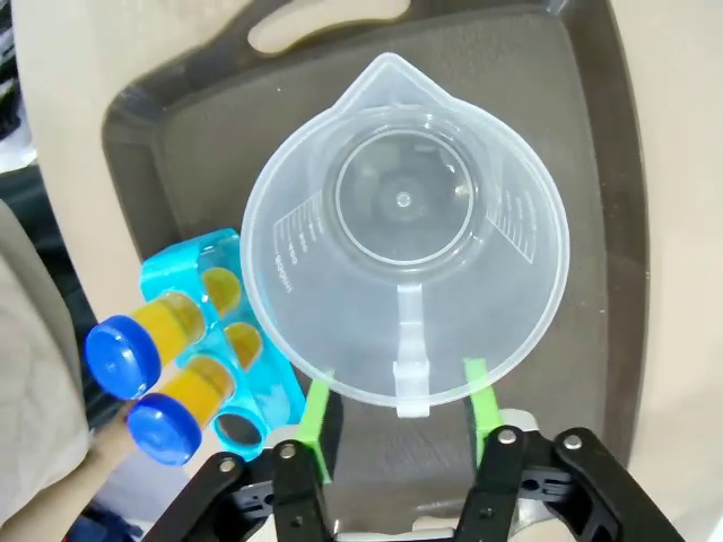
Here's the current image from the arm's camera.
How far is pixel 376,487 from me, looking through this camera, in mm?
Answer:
Roughly 307 millimetres from the viewpoint.
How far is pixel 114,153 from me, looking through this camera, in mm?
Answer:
Roughly 198 millimetres from the viewpoint.
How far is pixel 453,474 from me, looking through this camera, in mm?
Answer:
Roughly 295 millimetres from the viewpoint.
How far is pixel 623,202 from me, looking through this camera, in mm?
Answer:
Roughly 193 millimetres from the viewpoint.
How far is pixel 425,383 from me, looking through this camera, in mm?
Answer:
Roughly 127 millimetres from the viewpoint.
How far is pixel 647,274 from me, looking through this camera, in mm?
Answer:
Roughly 194 millimetres from the viewpoint.
